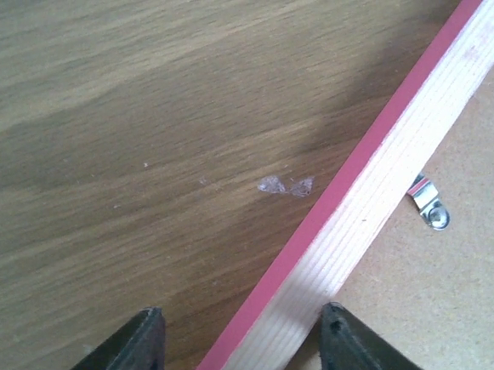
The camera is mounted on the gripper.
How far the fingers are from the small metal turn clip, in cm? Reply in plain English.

Estimated at 7cm.

